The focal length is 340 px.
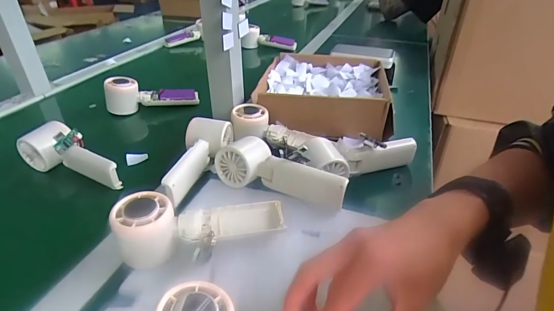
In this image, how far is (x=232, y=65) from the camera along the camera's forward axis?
50.6 cm

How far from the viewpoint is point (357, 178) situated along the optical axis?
0.457 metres

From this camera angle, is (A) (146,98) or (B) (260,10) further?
(B) (260,10)

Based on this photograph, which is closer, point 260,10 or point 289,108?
point 289,108

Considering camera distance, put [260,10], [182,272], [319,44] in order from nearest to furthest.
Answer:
1. [182,272]
2. [319,44]
3. [260,10]

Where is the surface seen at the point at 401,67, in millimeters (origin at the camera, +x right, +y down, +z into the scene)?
(391, -275, 1074)

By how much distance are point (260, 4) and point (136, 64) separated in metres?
0.803

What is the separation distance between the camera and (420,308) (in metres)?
0.242

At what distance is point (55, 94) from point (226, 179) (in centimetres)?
49.5

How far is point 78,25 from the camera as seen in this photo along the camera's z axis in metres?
2.221

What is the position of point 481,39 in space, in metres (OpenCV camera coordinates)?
(0.434, -0.246, 0.728)

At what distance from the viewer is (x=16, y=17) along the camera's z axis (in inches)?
24.16

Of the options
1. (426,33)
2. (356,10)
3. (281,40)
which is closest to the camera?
(281,40)

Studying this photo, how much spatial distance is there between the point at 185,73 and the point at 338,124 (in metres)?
0.659

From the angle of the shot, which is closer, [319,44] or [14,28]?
[14,28]

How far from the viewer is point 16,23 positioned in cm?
61.9

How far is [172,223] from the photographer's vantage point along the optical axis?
0.333 m

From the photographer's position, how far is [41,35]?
222.7 centimetres

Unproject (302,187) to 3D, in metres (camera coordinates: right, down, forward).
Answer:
(0.029, 0.037, 0.395)

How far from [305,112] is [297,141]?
0.152 feet

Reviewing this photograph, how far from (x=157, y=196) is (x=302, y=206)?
161 millimetres

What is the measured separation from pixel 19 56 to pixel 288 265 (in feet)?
2.136

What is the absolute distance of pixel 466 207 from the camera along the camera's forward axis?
287 mm
